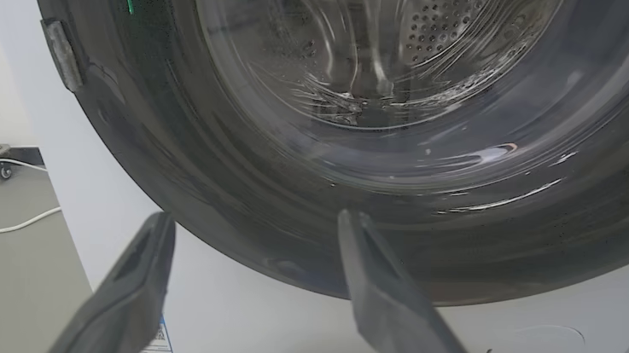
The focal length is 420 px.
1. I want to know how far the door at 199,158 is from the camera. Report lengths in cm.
31.0
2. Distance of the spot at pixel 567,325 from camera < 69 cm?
yes
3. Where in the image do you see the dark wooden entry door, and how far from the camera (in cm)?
can't see any dark wooden entry door
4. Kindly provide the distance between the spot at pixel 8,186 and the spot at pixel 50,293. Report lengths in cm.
43.5
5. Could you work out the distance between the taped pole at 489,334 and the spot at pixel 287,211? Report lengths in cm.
not in this picture
